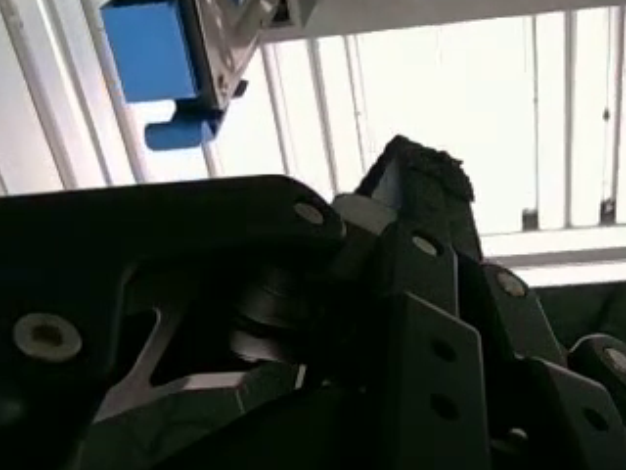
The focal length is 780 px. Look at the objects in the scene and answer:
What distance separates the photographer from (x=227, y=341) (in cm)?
11.2

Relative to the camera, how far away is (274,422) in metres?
0.09

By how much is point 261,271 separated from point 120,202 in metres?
0.02

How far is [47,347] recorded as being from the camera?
7.5cm

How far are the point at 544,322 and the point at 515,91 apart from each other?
0.854 ft

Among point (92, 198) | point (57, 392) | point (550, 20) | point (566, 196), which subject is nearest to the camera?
point (57, 392)

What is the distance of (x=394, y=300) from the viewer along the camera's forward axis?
0.335 ft

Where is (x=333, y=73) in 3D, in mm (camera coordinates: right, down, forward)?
(10, -77, 371)

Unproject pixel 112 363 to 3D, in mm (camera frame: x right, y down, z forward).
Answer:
(-19, 13, 77)

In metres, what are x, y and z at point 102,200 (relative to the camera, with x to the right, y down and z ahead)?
(-0.026, -0.004, 0.098)

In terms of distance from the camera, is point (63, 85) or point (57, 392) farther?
point (63, 85)

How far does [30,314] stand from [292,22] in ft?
0.83

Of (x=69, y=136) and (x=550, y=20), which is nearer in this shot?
(x=550, y=20)

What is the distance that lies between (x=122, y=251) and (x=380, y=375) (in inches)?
1.30

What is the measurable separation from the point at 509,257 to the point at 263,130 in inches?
5.87

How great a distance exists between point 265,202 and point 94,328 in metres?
0.04

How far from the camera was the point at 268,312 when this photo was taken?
112 millimetres

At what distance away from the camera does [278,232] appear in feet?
0.36

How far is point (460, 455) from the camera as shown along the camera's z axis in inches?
3.14

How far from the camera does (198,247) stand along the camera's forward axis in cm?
9.9

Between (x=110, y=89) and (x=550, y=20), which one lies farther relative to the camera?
(x=110, y=89)

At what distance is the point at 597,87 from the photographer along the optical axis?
0.36 metres

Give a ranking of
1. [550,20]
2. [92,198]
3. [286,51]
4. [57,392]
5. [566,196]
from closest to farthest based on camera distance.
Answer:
[57,392] → [92,198] → [550,20] → [286,51] → [566,196]
